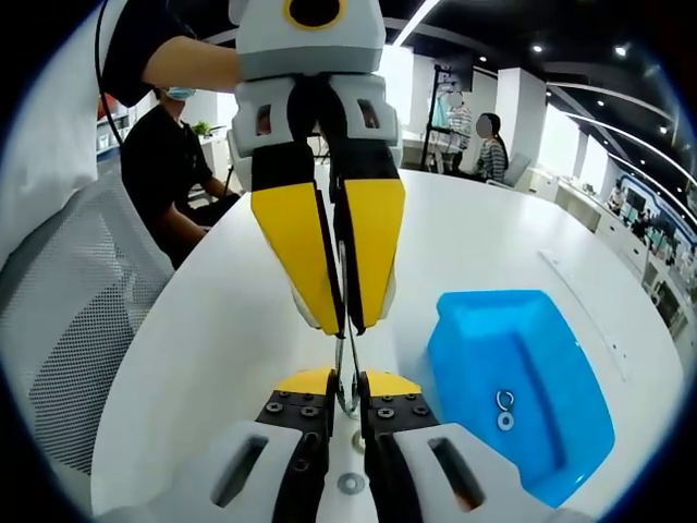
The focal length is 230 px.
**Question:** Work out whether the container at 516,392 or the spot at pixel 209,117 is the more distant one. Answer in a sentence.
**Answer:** It would be the spot at pixel 209,117.

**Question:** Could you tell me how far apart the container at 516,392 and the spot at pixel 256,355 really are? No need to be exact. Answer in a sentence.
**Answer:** It's about 213 mm.

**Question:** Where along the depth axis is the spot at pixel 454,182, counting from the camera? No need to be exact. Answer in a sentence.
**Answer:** It's roughly 621 mm from the lens.

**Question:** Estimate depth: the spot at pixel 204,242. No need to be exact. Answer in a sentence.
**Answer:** I'd estimate 284 mm.

